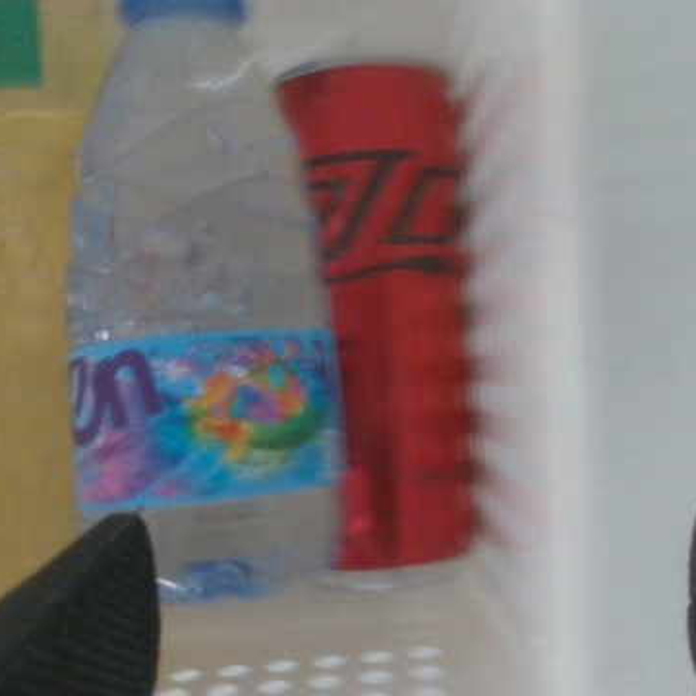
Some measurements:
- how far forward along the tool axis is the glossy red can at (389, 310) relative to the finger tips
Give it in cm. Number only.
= 14.2
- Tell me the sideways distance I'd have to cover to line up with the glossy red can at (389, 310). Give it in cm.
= 0.5 to the left
